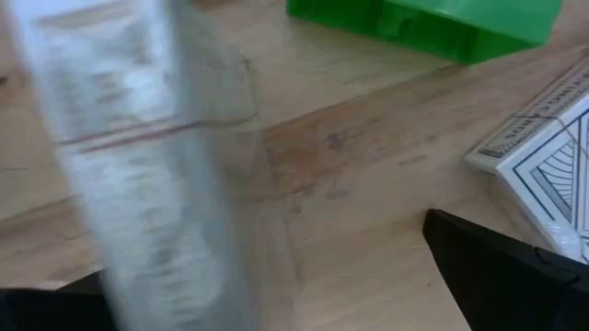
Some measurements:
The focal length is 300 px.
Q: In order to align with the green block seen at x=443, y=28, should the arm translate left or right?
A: right
